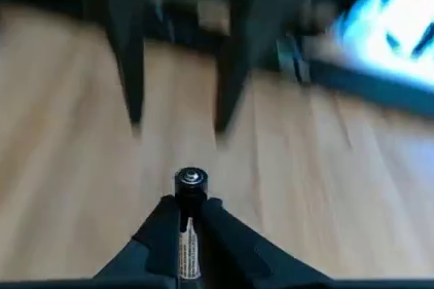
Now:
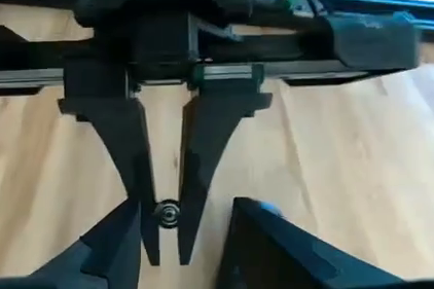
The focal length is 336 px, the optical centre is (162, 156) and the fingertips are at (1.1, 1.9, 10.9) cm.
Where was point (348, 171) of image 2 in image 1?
[303, 211]
